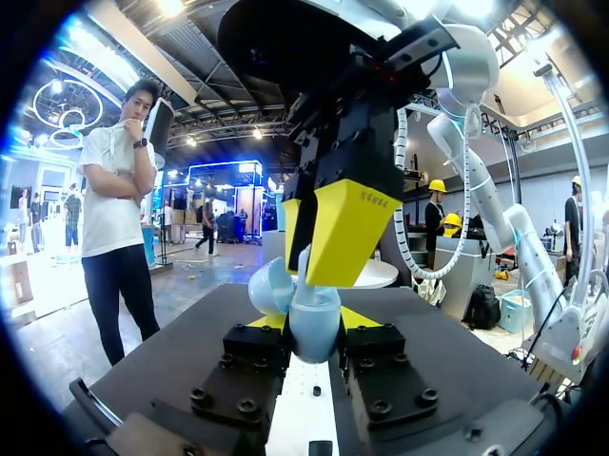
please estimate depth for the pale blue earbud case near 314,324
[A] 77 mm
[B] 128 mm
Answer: [A]
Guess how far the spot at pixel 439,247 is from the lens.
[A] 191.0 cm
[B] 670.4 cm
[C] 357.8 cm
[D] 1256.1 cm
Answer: [A]
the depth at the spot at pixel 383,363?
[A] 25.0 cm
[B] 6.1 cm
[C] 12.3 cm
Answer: [B]
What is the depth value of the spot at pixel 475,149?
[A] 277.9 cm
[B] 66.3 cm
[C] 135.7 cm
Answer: [A]
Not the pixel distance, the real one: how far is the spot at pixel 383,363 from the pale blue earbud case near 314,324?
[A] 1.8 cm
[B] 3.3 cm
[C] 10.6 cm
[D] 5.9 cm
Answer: [B]
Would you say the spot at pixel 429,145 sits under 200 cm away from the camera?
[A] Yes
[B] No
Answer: [B]
